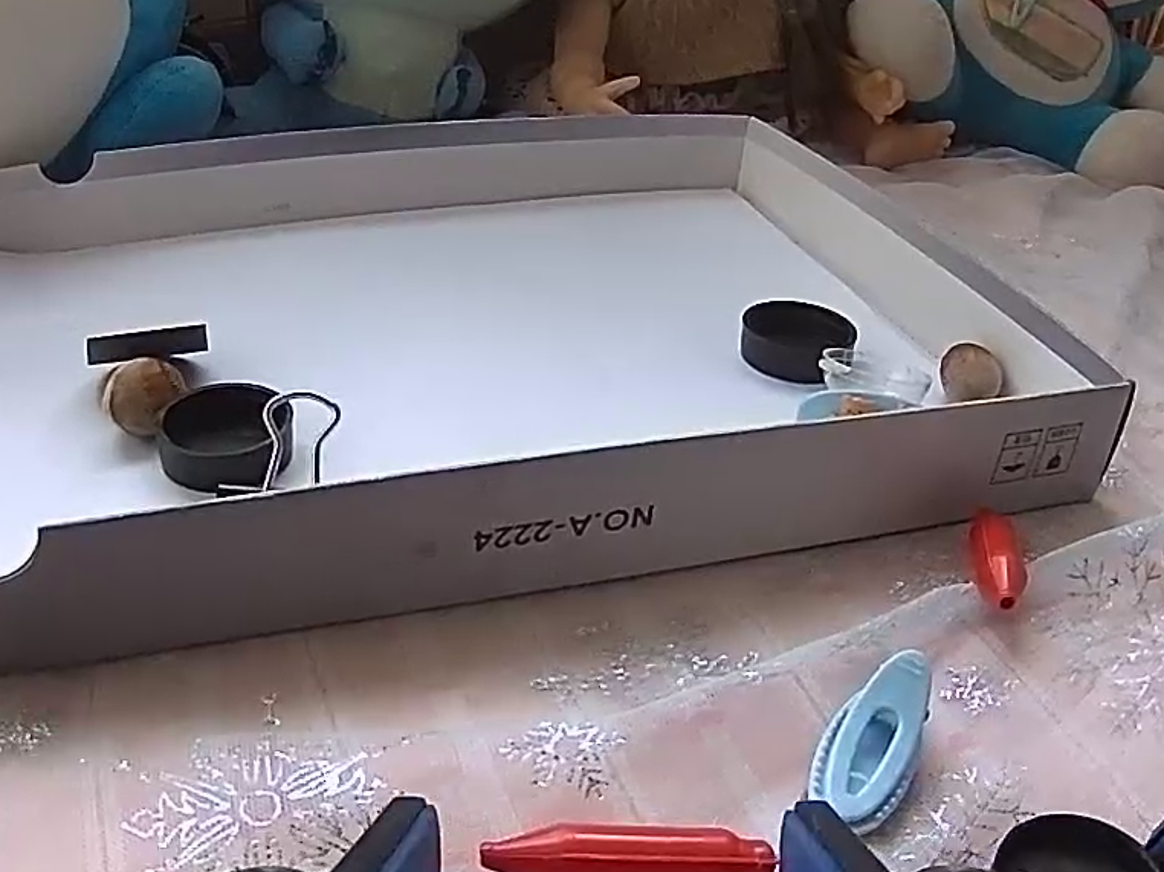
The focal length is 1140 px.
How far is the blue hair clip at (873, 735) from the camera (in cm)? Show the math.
Real span ≈ 1.7 cm
Edge pixels: (832, 718), (919, 755)
Apparent span = sqrt((919 - 832)^2 + (755 - 718)^2) = 95 px
Distance = focal length * real span / apparent span = 1140 * 1.7 / 95 = 20.4 cm
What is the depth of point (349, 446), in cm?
27.1
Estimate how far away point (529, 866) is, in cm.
16.6
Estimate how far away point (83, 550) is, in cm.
18.6
